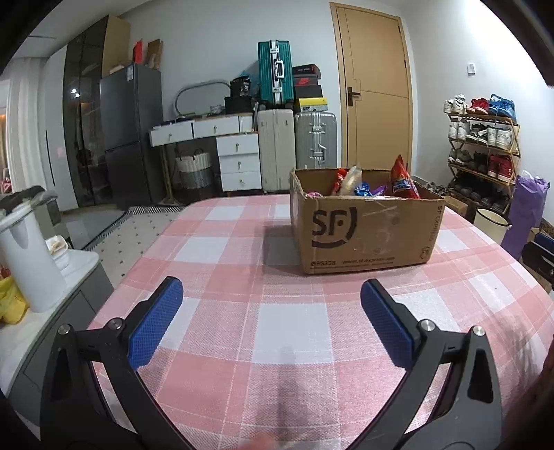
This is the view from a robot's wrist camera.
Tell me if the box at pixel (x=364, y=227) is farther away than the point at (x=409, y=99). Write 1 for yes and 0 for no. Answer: 0
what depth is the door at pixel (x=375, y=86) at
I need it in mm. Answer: That's 2358 mm.
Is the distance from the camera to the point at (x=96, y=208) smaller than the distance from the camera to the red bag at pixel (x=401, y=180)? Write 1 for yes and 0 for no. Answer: 0
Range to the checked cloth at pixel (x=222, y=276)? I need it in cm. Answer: About 32 cm from the camera.
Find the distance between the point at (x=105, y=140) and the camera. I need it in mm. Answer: Looks like 1876 mm.
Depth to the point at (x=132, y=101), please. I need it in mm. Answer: 1690 mm, roughly.
